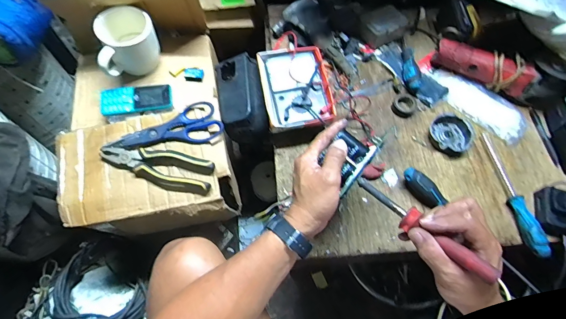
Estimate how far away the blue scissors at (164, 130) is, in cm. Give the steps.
Edges: (109, 147), (207, 102)
True size parallel to the image plane ~ 19.4 cm
Apparent size = sqrt((207 - 109)**2 + (147 - 102)**2) = 108 px
Focal length ~ 330 px
Distance from the camera = focal length * true size / apparent size = 330 * 19.4 / 108 = 59.3 cm
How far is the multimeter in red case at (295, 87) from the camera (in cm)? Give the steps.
Edges: (288, 49), (303, 127)
True size parallel to the image plane ~ 15.8 cm
Apparent size = sqrt((303 - 288)**2 + (127 - 49)**2) = 79 px
Distance from the camera = focal length * true size / apparent size = 330 * 15.8 / 79 = 66.0 cm
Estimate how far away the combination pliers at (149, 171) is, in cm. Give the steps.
Edges: (99, 153), (213, 171)
True size parallel to the image plane ~ 20.3 cm
Apparent size = sqrt((213 - 99)**2 + (171 - 153)**2) = 115 px
Distance from the camera = focal length * true size / apparent size = 330 * 20.3 / 115 = 58.3 cm
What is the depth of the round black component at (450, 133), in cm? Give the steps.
Edges: (428, 136), (473, 136)
True size parallel to the image plane ~ 9.3 cm
Apparent size = 473 - 428 = 45 px
Distance from the camera = focal length * true size / apparent size = 330 * 9.3 / 45 = 68.2 cm
